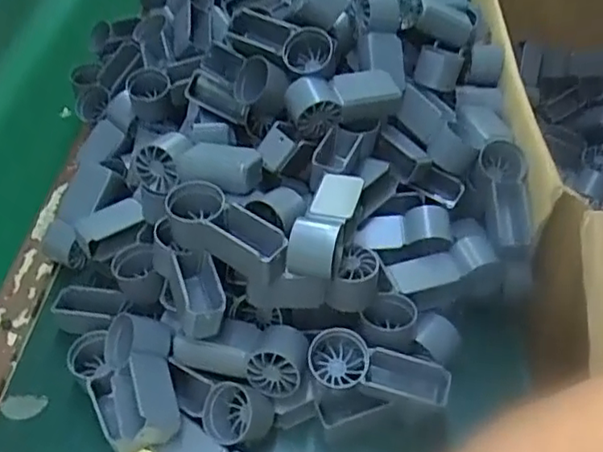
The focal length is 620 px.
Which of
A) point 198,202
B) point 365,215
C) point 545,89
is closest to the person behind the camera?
point 198,202

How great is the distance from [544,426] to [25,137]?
804 millimetres

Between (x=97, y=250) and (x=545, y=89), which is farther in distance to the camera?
(x=545, y=89)

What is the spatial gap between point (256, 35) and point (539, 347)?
383 millimetres

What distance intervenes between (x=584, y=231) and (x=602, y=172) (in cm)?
34.9

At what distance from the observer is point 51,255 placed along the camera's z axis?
1.834 feet

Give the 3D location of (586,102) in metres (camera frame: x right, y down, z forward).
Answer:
(0.383, -0.166, 0.839)

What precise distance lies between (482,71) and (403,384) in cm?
33.8

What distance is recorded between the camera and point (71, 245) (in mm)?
544

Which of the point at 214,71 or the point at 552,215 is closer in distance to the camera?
the point at 552,215

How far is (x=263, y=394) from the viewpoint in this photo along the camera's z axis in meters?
0.428

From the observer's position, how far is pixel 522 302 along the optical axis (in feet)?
1.759

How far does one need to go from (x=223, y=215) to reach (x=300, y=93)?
0.140 m

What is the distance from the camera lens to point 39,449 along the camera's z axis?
446mm

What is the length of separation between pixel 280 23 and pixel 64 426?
0.360 meters

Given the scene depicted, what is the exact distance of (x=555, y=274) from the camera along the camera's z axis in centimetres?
52.4

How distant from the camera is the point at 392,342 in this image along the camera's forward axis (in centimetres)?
43.5

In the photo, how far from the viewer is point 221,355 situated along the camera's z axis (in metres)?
0.425

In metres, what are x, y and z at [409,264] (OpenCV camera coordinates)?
(0.083, 0.029, 0.480)

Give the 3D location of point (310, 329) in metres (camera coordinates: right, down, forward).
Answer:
(0.007, 0.077, 0.462)

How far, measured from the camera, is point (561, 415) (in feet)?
1.136

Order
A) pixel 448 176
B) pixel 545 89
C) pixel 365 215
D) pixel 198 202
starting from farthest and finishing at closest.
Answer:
pixel 545 89, pixel 448 176, pixel 365 215, pixel 198 202
